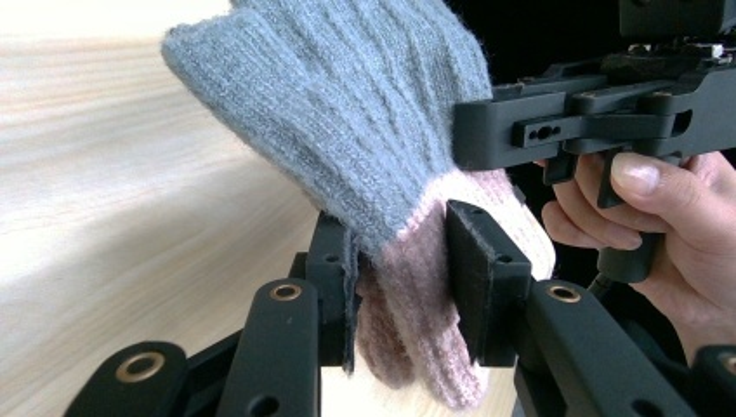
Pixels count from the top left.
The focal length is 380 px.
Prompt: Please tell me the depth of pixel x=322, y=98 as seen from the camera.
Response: Approx. 8.7 cm.

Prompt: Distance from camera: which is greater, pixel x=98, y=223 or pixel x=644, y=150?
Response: Pixel x=98, y=223.

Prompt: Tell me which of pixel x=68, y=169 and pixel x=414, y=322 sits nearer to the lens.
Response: Pixel x=414, y=322.

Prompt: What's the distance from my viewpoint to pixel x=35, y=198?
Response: Approx. 15.3 cm.

